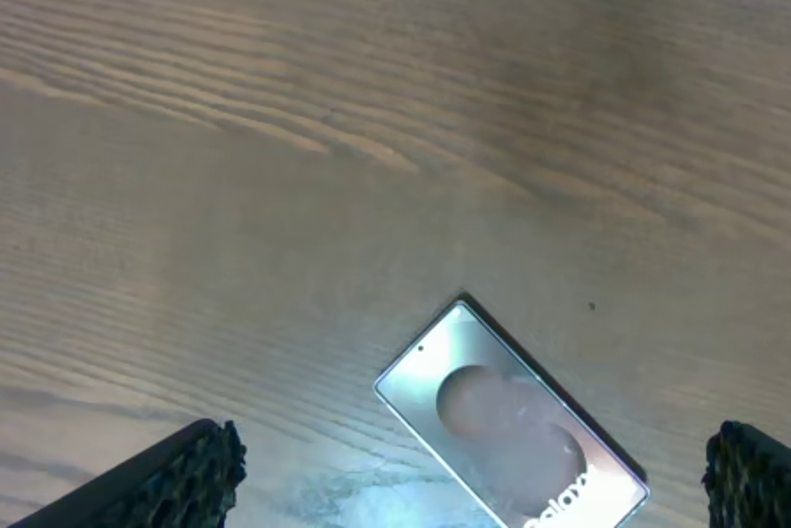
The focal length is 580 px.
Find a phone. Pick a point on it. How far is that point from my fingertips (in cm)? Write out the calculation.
Where the fingertips would meet: pixel (470, 456), depth ≈ 9.5 cm
Phone: pixel (512, 440), depth ≈ 34.9 cm
Ahead = object depth - fingertip depth = 34.9 - 9.5 = 25.4 cm
Right of the fingertips ≈ 2.3 cm
Down from the fingertips ≈ 8.0 cm
Total distance = sqrt(ahead^2 + right^2 + down^2) = sqrt(25.4^2 + 2.3^2 + 8.0^2) = 26.7 cm
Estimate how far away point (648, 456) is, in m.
0.348
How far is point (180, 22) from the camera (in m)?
0.383
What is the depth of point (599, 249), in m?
0.361
